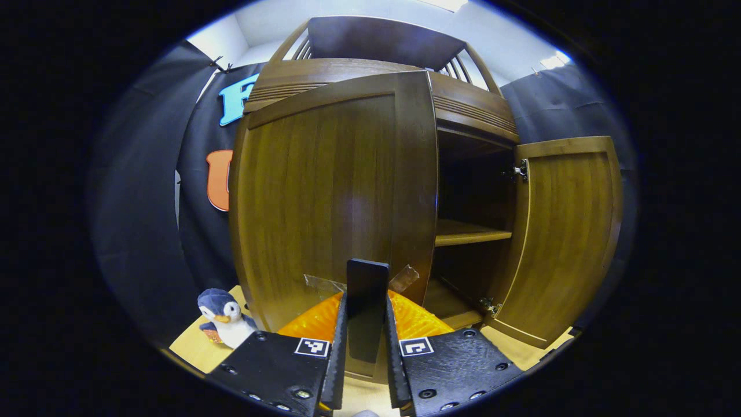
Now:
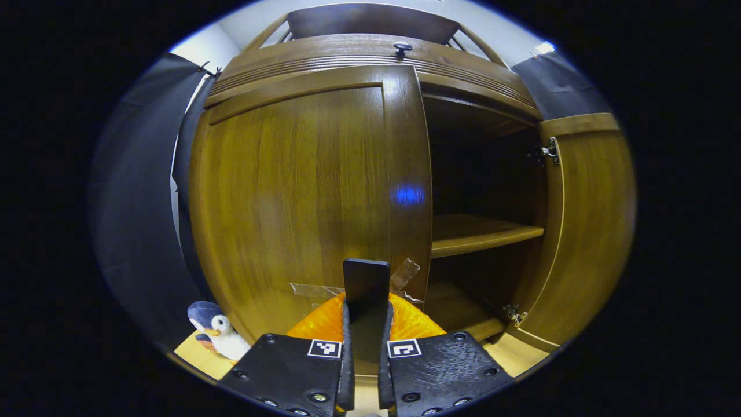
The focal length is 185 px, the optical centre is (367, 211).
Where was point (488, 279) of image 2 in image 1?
[465, 275]
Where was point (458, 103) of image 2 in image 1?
[444, 131]
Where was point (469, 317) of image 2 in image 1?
[449, 307]
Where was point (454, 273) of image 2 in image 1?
[436, 271]
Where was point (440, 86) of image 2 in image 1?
[434, 118]
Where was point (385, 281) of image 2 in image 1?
on the gripper
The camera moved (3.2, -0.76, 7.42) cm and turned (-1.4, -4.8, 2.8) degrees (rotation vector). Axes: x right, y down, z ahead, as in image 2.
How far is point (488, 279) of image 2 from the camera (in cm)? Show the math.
In image 1: (465, 275)
Lens distortion: too large to triangulate
Depth ~ 36.7 cm
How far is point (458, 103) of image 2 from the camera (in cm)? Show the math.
In image 1: (444, 131)
Lens distortion: too large to triangulate
Depth ~ 18.5 cm
